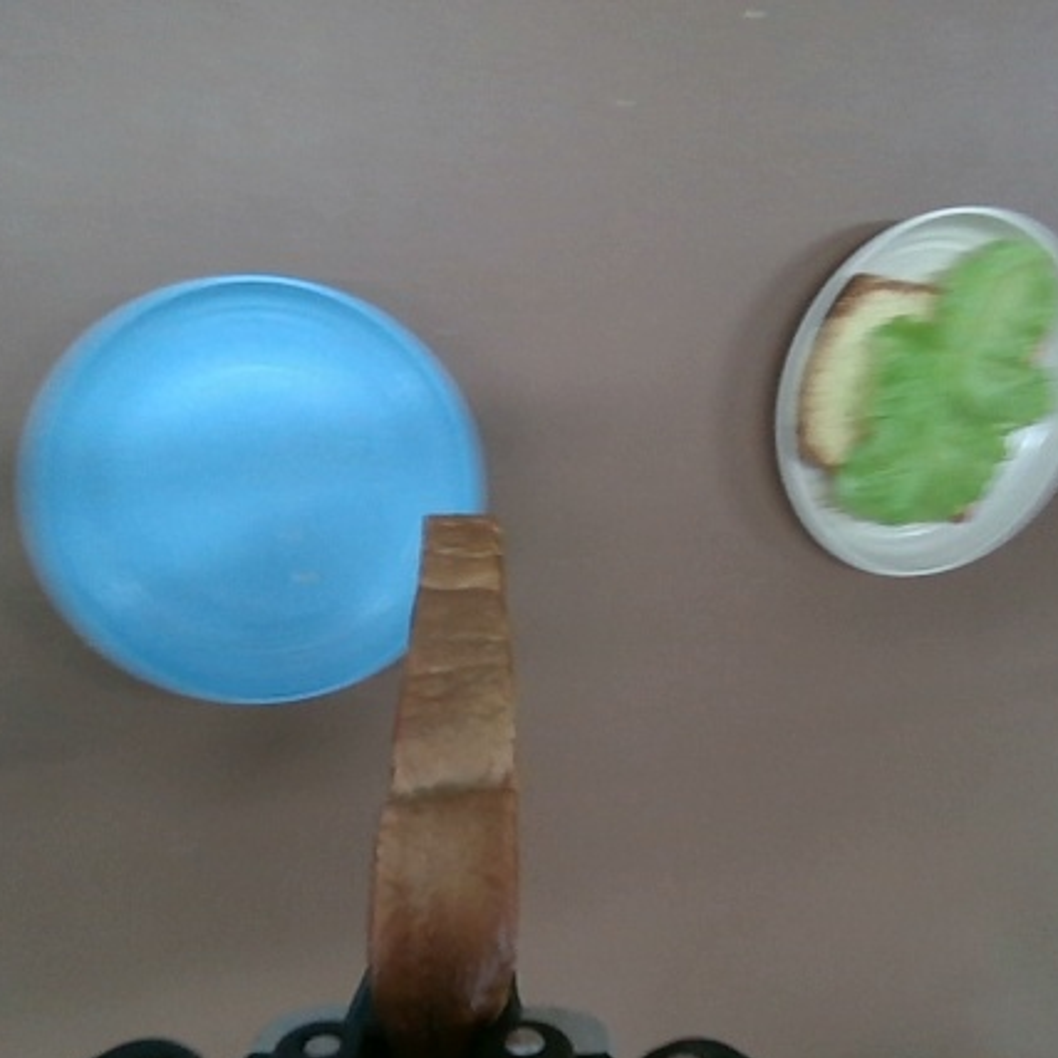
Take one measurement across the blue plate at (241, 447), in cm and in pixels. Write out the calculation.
Physical size: about 20.0 cm
Edges: (136, 675), (346, 295)
Size in the image = sqrt((346 - 136)^2 + (675 - 295)^2) = 434 px
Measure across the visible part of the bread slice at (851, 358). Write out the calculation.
Physical size: about 9.8 cm
Edges: (801, 449), (896, 280)
Size in the image = sqrt((896 - 801)^2 + (449 - 280)^2) = 194 px
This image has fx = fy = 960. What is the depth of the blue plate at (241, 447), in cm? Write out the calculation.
Depth = focal length * physical size / size in the image = 960 * 20.0 / 434 = 44.2 cm
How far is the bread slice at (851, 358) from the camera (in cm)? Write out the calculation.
Depth = focal length * physical size / size in the image = 960 * 9.8 / 194 = 48.5 cm
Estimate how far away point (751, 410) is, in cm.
51.7
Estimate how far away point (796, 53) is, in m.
0.461
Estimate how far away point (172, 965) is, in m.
0.531
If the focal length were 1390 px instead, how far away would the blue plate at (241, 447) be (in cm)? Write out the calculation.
Depth = focal length * physical size / size in the image = 1390 * 20.0 / 434 = 64.1 cm
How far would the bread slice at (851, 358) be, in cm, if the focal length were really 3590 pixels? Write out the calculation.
Depth = focal length * physical size / size in the image = 3590 * 9.8 / 194 = 181.4 cm
